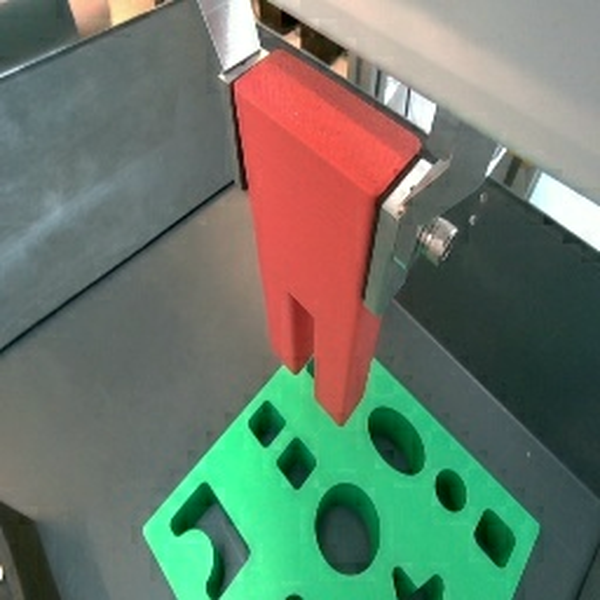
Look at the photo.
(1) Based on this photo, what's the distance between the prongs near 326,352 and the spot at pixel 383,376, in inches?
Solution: 7.6 inches
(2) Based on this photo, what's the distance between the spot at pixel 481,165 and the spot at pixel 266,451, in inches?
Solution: 10.8 inches
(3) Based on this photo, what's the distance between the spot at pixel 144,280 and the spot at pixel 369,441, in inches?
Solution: 12.7 inches
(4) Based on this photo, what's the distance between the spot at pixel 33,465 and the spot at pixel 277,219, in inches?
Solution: 14.4 inches
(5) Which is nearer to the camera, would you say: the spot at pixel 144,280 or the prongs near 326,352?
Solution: the prongs near 326,352
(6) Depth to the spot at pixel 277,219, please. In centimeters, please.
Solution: 14.9 centimeters
